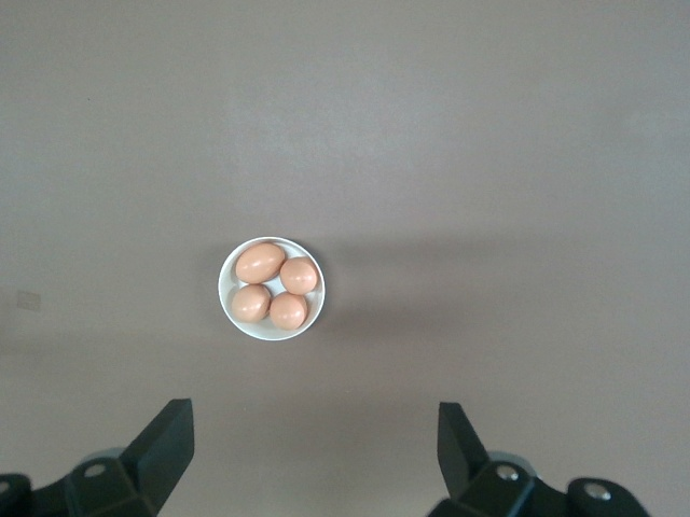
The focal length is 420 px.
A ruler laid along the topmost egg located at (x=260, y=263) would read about 5.7 centimetres.
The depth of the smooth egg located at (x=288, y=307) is 46.6 centimetres.
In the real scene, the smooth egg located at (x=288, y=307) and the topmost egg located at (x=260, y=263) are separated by 5.9 centimetres, point to point.
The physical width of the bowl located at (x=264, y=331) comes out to 12.3 centimetres.
